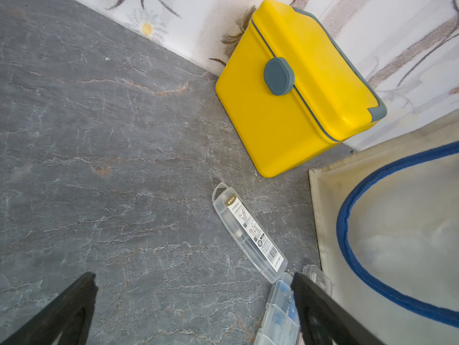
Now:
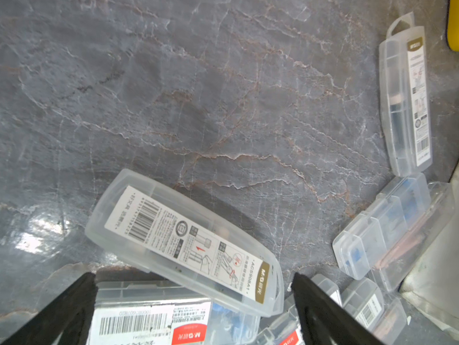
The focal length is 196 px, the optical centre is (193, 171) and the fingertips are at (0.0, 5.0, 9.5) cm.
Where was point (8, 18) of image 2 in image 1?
out of view
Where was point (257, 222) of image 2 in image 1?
out of view
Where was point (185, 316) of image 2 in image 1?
out of view
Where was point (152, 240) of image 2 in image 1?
out of view
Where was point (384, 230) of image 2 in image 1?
[280, 340]
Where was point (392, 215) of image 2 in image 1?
[280, 321]
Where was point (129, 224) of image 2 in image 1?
out of view
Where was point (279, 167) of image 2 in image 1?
[167, 337]
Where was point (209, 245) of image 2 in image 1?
out of view
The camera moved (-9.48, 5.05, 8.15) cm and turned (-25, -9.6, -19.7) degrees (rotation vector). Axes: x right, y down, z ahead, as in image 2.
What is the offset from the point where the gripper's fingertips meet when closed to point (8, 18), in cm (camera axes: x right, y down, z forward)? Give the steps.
Same point in image 1: out of view, so can't triangulate
Depth ≈ 9.7 cm
Right of the camera ≈ -9.2 cm
Down from the camera ≈ -7.1 cm
From the fingertips = (right, down, depth) - fingertips = (-9.2, -7.1, 9.7) - (0.0, 5.0, 9.5) = (-9.2, -12.1, 0.2) cm
Between the fingers? no
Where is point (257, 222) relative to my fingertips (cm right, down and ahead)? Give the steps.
Same point in image 1: out of view, so can't triangulate
Depth ≈ 15.9 cm
Right of the camera ≈ 5.2 cm
Down from the camera ≈ 3.9 cm
From the fingertips = (right, down, depth) - fingertips = (5.2, 3.9, 15.9) - (0.0, 5.0, 9.5) = (5.2, -1.1, 6.4) cm
Between the fingers? no
